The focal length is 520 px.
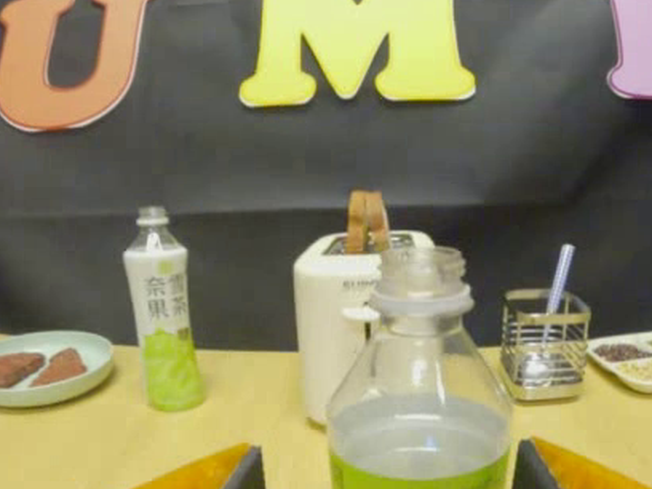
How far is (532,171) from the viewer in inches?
27.07

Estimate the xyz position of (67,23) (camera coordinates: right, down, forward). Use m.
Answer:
(-0.457, -0.427, 0.721)

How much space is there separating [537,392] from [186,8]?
2.550ft

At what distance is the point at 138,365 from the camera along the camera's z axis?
0.62 m

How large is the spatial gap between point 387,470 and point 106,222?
2.341 feet

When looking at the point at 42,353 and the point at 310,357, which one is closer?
the point at 310,357

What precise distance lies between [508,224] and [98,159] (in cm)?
62.8

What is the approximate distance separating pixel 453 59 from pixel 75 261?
669 millimetres

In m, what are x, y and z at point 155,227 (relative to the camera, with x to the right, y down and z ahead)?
(-0.166, -0.019, 0.482)

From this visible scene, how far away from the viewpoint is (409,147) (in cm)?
70.9

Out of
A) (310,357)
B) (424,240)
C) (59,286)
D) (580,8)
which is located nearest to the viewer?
(310,357)

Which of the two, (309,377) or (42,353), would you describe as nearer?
(309,377)

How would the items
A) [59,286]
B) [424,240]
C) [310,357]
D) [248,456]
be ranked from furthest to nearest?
[59,286], [424,240], [310,357], [248,456]

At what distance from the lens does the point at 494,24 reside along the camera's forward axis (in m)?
0.68

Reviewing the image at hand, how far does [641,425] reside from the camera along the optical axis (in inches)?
14.39

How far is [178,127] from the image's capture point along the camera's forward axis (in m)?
0.73

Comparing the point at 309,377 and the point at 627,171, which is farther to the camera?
the point at 627,171

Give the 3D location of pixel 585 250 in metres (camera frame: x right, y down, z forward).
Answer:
(0.379, 0.009, 0.690)

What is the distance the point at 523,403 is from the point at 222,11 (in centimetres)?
73.7

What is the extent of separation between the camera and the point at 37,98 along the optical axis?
2.389 ft

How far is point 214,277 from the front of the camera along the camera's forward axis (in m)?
0.74

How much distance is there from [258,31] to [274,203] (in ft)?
0.99

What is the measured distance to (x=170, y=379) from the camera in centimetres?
48.3
